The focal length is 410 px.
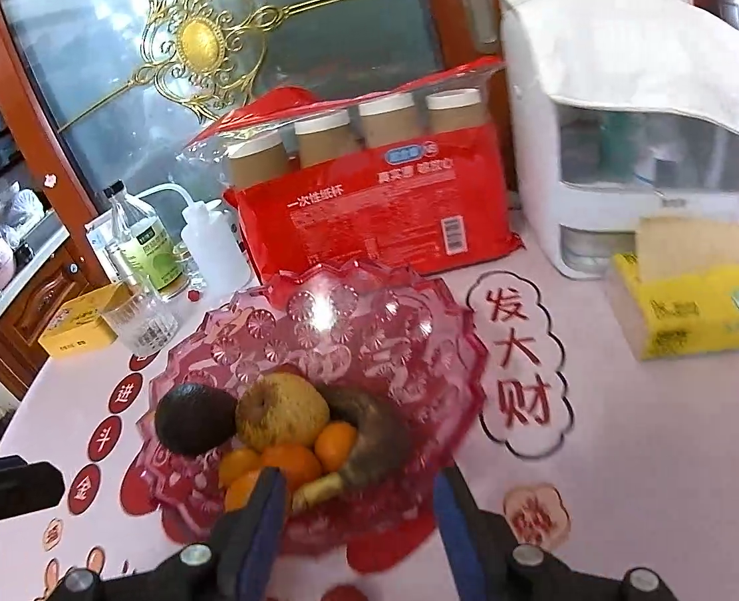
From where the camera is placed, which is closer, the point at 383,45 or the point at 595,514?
the point at 595,514

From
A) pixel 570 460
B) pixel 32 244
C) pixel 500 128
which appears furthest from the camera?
pixel 32 244

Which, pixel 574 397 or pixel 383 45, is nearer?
pixel 574 397

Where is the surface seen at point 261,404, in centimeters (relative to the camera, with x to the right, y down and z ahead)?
(-7.8, 7.3, 27.8)

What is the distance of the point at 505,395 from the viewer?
307mm

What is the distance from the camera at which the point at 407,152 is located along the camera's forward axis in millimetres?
365

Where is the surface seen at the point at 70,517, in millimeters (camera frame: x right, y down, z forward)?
(-318, 212, 296)

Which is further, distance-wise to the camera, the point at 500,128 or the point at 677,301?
the point at 500,128

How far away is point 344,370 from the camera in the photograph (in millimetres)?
368

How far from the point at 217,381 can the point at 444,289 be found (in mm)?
217

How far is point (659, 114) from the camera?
264 millimetres

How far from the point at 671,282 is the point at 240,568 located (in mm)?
366

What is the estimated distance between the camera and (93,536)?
275 mm

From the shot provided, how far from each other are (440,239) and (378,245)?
0.211 ft

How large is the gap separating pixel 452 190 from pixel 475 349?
0.631 ft

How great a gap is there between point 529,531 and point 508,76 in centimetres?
41.4

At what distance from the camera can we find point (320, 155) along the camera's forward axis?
37.0 centimetres

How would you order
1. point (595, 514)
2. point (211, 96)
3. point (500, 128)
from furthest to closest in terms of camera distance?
point (211, 96), point (500, 128), point (595, 514)

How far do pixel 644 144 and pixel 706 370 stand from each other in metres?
0.207

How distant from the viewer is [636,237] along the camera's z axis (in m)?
0.308

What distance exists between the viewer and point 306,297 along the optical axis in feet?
1.277

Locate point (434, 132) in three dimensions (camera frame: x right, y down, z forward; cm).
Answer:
(6.3, -16.6, 37.0)

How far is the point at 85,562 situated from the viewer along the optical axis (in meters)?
0.254
